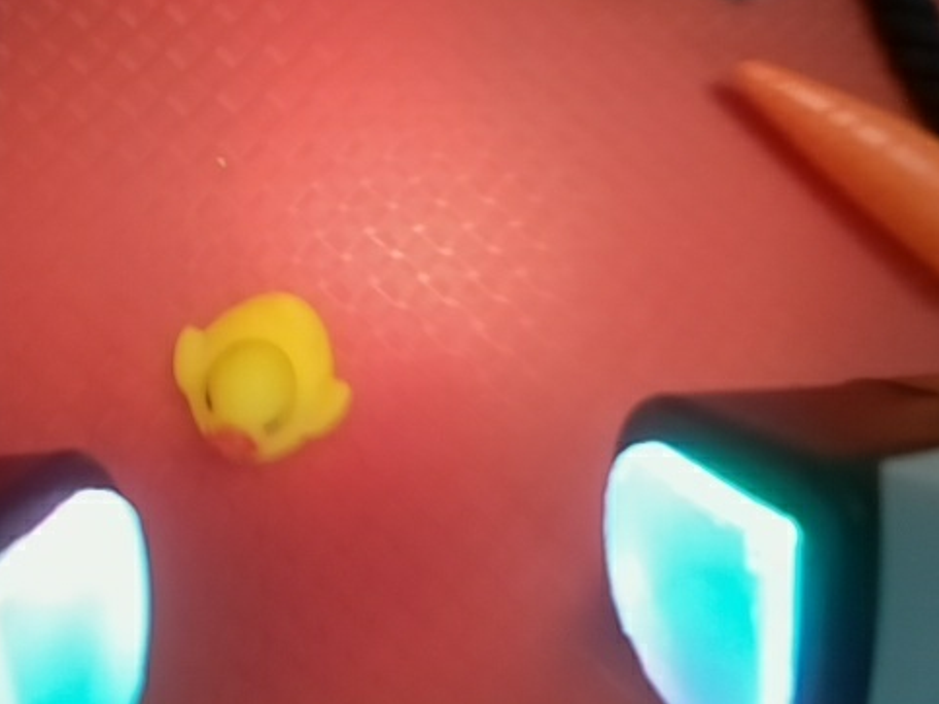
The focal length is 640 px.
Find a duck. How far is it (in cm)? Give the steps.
Pixel: (261, 386)
Endpoints: (230, 309), (292, 450)
Span in the image = √((292 − 230)² + (450 − 309)²) = 154 px
Real span ≈ 3.1 cm
Distance = focal length × real span / span in the image = 640 × 3.1 / 154 = 12.9 cm
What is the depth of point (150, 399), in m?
0.140
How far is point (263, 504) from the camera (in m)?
0.140
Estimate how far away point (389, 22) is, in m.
0.160
